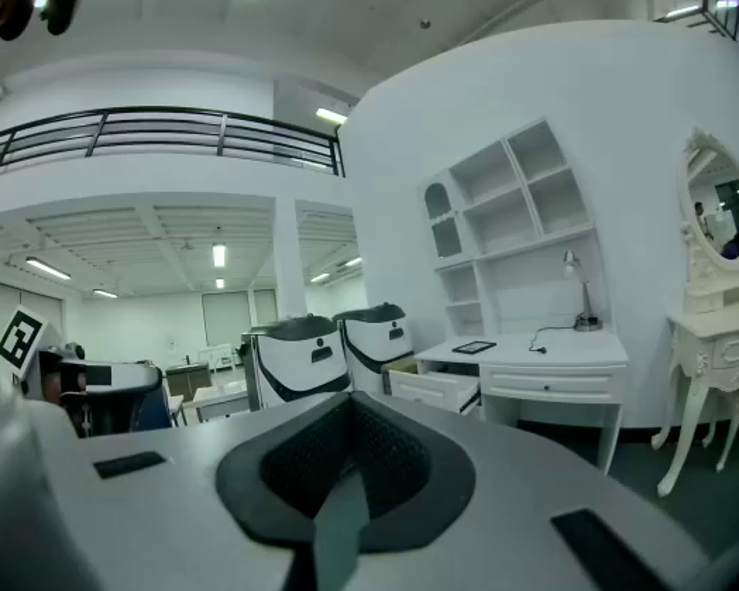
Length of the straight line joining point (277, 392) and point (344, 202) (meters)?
~2.18 metres
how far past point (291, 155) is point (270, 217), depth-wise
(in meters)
~0.55 metres
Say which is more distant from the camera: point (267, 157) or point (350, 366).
point (267, 157)
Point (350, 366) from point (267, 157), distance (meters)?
~2.51 metres
